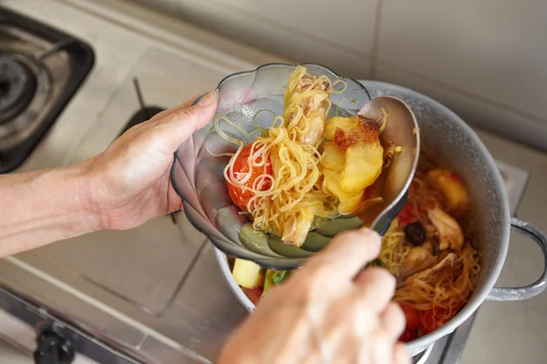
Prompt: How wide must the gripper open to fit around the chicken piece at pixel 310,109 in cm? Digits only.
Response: 3.2

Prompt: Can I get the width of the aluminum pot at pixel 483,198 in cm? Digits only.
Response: 24.5

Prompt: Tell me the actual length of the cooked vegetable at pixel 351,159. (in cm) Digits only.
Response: 7.4

